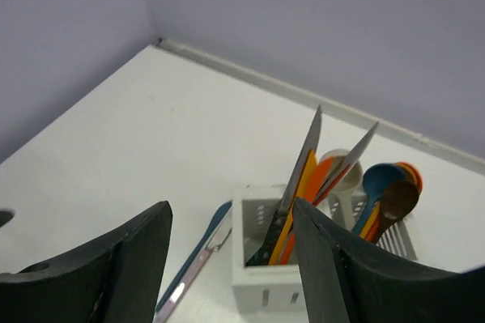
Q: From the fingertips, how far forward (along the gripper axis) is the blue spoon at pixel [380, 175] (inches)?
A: 4.5 inches.
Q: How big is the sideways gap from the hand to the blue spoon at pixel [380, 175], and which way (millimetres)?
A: Should be 144 millimetres to the right.
